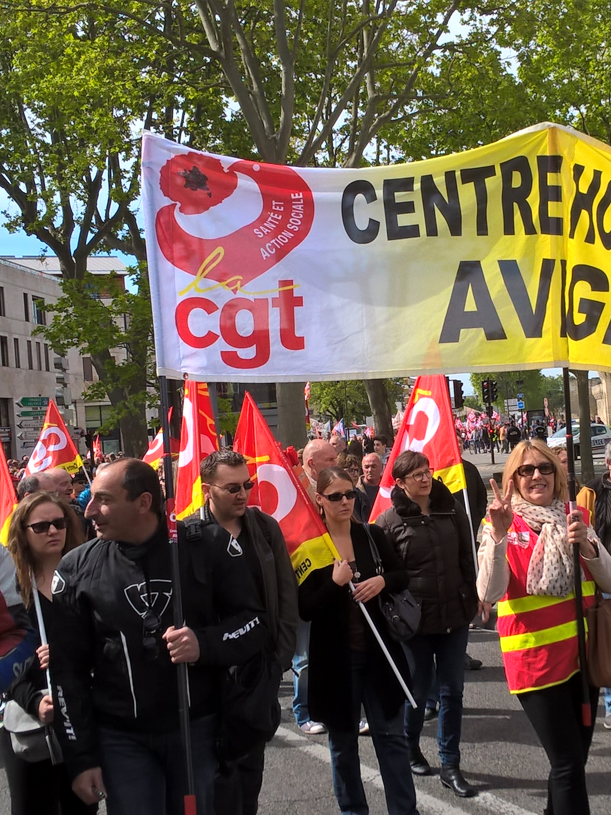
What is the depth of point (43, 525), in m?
4.378
